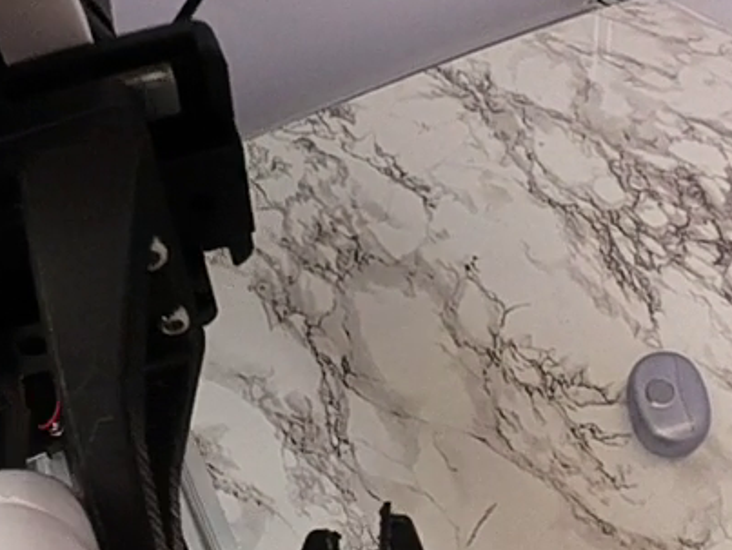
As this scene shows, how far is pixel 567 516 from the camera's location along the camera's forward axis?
31.0 centimetres

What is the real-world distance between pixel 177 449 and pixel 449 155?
451 millimetres

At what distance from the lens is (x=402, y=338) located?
15.97 inches

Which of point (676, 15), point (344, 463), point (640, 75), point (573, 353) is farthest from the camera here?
point (676, 15)

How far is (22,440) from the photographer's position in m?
0.127

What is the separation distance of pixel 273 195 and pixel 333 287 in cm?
12.3

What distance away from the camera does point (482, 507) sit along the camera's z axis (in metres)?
0.322

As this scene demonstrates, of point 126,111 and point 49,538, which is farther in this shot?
point 126,111

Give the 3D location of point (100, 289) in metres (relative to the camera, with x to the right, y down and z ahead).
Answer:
(-0.038, 0.002, 0.084)

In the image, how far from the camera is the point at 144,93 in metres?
0.110

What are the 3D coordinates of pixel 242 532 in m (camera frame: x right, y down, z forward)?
(-0.068, 0.145, 0.328)

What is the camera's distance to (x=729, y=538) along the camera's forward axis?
282 mm

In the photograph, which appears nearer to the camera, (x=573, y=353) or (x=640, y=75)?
(x=573, y=353)

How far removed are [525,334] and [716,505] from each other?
0.531 feet

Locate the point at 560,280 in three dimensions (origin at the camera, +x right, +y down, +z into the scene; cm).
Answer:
(13.4, 0.5, 41.9)

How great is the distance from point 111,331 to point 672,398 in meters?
0.318

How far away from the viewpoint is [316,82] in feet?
2.151

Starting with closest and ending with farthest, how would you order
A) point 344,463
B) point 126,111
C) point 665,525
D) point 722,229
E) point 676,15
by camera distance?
point 126,111
point 665,525
point 344,463
point 722,229
point 676,15

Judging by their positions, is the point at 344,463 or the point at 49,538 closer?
the point at 49,538

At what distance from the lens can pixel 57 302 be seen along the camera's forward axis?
0.269ft

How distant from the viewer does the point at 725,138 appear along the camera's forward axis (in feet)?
1.625

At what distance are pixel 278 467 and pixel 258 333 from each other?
0.340 ft

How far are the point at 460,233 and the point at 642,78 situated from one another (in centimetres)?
28.8
